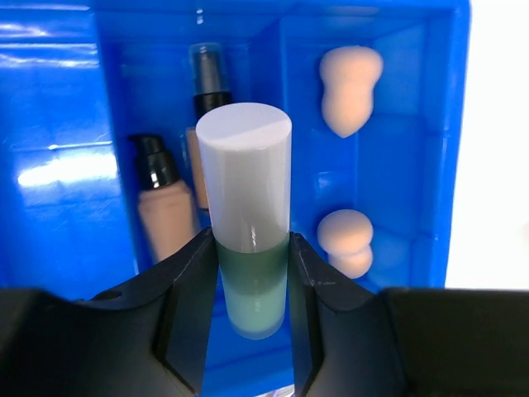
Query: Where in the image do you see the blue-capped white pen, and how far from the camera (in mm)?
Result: can't see any blue-capped white pen
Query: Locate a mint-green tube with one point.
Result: [245, 208]
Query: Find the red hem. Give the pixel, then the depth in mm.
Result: no red hem in view
